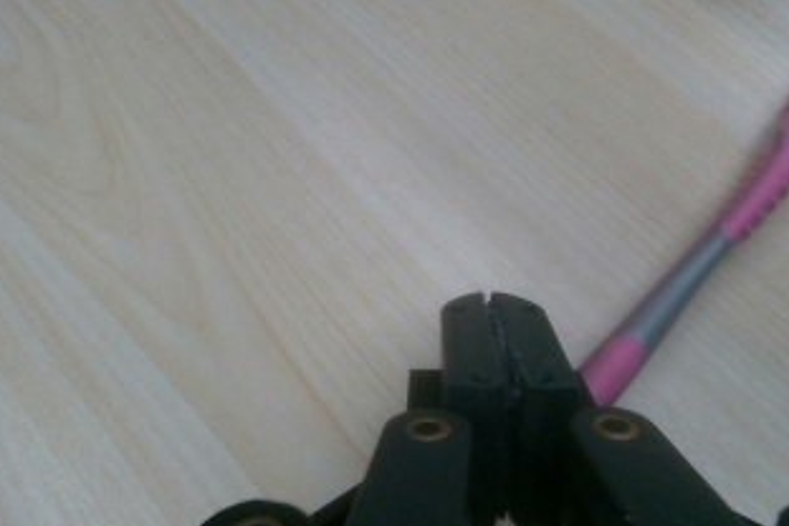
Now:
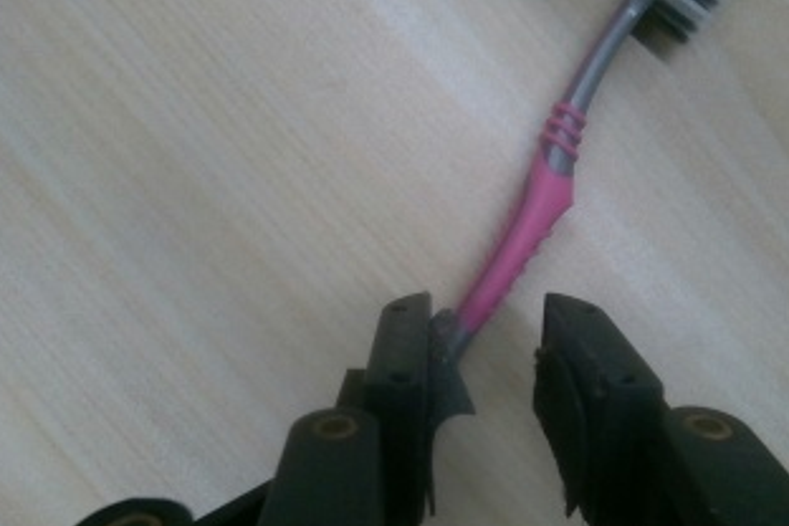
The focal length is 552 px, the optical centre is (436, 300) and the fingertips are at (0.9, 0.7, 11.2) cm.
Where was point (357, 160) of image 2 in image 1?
[600, 134]
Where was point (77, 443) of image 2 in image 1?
[324, 375]
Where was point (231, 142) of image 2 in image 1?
[484, 118]
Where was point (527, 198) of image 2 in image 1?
[780, 146]
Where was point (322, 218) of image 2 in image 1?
[570, 178]
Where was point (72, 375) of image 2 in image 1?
[329, 312]
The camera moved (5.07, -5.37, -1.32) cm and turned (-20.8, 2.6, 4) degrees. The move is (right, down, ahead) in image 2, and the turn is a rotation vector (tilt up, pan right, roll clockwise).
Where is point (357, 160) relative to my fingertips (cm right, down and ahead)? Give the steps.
Match in image 1: (600, 134)
Lens distortion: small
Without the rotation = (600, 134) rotated by (20.8, -2.6, -4) degrees = (582, -133)
Shift in y = -133 - 160 = -293 px
Pixels from centre = -133 - 300 = -433 px
Depth = (focal length × move down - pixels from centre × move ahead) / shift = (552 × (-5.37) - (-433) × (-1.32)) / (-293) = (-2964.24 - 571.56) / (-293) = -3535.8 / (-293) = 12.1 cm
Right of the camera = (x - centre x) × depth / focal length = (357 - 436) × 12.1 / 552 = -1.7 cm
Down from the camera = (y - centre y) × depth / focal length = (160 - 300) × 12.1 / 552 = -3.1 cm
Offset = (right, down, depth) - fingertips = (-1.7, -3.1, 12.1) - (0.9, 0.7, 11.2) = (-2.6, -3.8, 0.9) cm
Between the fingers? no
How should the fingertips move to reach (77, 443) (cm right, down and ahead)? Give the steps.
Match in image 1: (324, 375)
Lens distortion: small
Without the rotation = (324, 375) rotated by (20.8, -2.6, -4) degrees = (294, 181)
Shift in y = 181 - 443 = -262 px
Pixels from centre = 181 - 300 = -119 px
Depth = (focal length × move down - pixels from centre × move ahead) / shift = (552 × (-5.37) - (-119) × (-1.32)) / (-262) = (-2964.24 - 157.08) / (-262) = -3121.32 / (-262) = 11.9 cm
Right of the camera = (x - centre x) × depth / focal length = (77 - 436) × 11.9 / 552 = -7.7 cm
Down from the camera = (y - centre y) × depth / focal length = (443 - 300) × 11.9 / 552 = 3.1 cm
Offset = (right, down, depth) - fingertips = (-7.7, 3.1, 11.9) - (0.9, 0.7, 11.2) = (-8.6, 2.4, 0.7) cm
Between the fingers? no
